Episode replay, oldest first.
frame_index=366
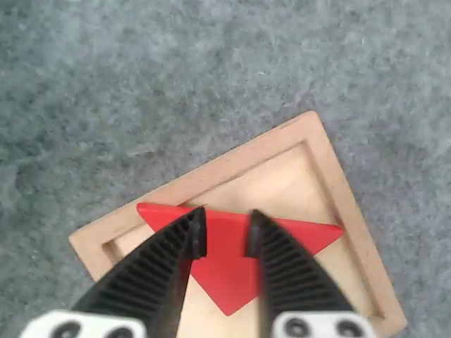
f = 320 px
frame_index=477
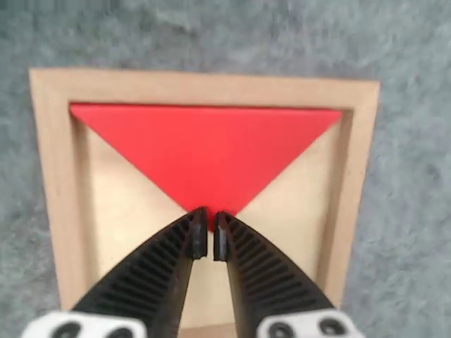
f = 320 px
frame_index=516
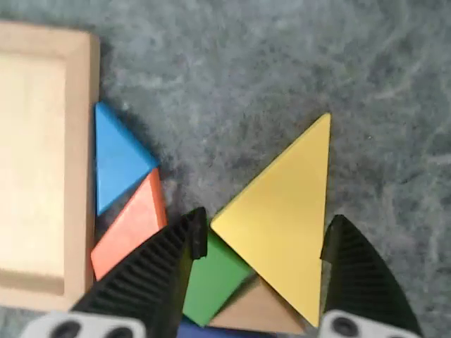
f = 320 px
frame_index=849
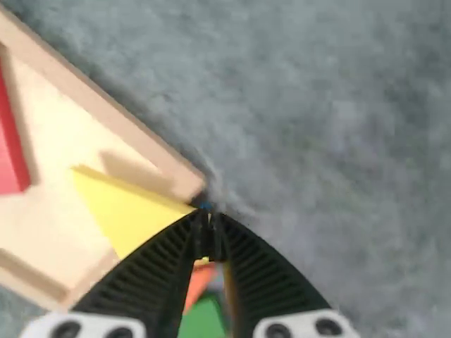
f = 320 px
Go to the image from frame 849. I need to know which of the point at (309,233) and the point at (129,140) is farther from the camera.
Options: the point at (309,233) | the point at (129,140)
the point at (309,233)
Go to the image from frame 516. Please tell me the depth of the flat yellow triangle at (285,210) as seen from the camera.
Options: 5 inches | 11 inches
5 inches
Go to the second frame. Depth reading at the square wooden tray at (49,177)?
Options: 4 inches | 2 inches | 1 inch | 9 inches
4 inches
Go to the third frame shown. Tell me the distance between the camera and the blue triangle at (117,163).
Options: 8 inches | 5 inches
5 inches
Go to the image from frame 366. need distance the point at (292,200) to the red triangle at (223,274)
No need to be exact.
2 inches.
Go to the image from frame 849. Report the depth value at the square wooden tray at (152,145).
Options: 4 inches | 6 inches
6 inches
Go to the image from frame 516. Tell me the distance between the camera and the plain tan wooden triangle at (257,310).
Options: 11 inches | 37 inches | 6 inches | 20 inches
6 inches
